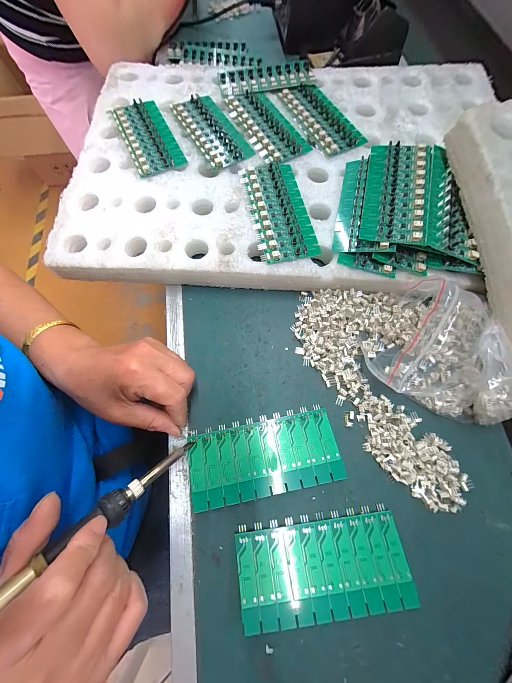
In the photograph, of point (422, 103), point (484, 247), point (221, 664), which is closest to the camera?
point (221, 664)

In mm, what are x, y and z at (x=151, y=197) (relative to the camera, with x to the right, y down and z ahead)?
(-130, -177, 300)

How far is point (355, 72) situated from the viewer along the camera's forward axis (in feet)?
1.26

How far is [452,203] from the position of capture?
0.27m

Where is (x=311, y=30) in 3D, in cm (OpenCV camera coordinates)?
(9.2, -53.2, 43.1)

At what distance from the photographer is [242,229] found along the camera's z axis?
11.27 inches

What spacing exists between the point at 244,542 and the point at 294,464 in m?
0.08

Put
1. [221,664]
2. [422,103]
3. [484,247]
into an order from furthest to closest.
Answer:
[422,103]
[484,247]
[221,664]

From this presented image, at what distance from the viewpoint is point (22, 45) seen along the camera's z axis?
1.675 feet

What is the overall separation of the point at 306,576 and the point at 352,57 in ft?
2.27

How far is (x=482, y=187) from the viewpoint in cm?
24.6

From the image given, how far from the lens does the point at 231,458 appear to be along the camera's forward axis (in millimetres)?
233

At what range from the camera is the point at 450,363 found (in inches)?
10.70

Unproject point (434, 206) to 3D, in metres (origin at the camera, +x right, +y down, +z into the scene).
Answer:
(0.187, -0.142, 0.272)

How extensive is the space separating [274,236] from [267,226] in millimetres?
15

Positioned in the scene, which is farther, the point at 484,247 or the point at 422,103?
the point at 422,103

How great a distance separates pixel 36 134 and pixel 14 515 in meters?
1.50

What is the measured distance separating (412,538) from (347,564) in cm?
6.5

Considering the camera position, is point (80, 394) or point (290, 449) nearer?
point (80, 394)

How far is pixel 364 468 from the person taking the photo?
0.24m

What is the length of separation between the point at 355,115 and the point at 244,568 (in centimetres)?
55.1

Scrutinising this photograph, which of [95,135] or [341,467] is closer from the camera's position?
[341,467]

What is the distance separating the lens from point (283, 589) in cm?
20.2
